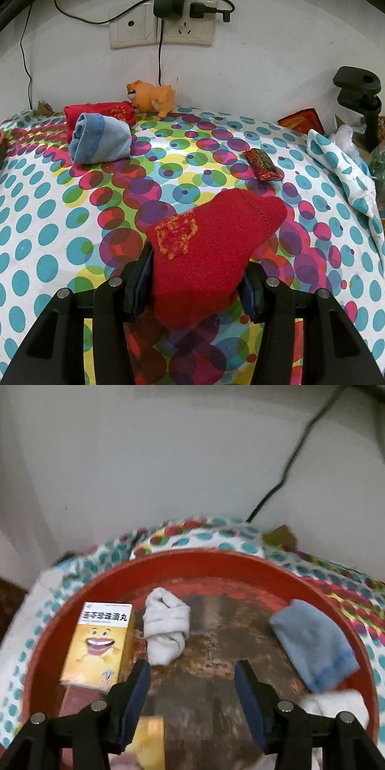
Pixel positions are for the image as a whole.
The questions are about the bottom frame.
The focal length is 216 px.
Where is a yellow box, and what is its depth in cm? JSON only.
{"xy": [99, 645], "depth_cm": 16.8}
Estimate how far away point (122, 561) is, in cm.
44.1
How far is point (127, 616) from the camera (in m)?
0.189
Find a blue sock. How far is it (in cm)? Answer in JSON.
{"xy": [314, 645], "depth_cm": 17.6}
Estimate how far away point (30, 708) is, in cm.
11.7
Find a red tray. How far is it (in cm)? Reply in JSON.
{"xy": [305, 590], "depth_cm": 22.3}
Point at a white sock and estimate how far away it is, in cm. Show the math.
Position in the image: (165, 631)
Opposite edges: (164, 666), (167, 590)
Apparent size = sqrt((167 - 164)**2 + (666 - 590)**2) = 76 px
Actual size ~ 6.9 cm
Depth = focal length * actual size / apparent size = 216 * 6.9 / 76 = 19.6 cm
